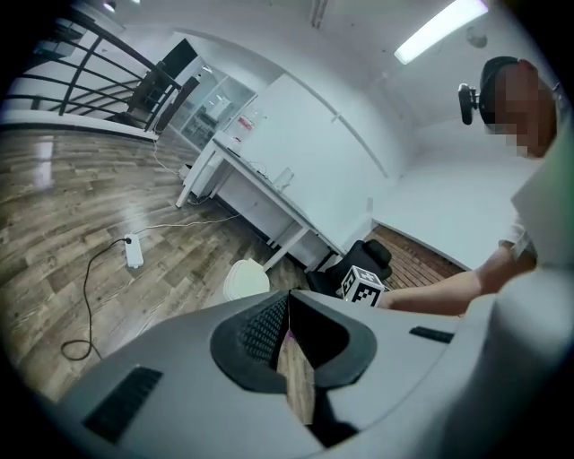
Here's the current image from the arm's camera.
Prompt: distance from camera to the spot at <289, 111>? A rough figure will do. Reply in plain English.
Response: The spot at <289, 111> appears at a camera distance of 5 feet.

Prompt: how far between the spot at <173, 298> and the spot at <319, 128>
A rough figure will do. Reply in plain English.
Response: A straight line from the spot at <173, 298> to the spot at <319, 128> would be 8 feet long.

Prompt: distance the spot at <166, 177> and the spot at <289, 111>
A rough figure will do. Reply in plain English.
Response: The spot at <166, 177> and the spot at <289, 111> sit about 6 feet from each other.

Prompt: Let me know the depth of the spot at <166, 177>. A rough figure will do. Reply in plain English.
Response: The distance from the camera to the spot at <166, 177> comes out to 4 feet.

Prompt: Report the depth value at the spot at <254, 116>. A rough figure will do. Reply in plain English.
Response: The range from the camera to the spot at <254, 116> is 4 feet.

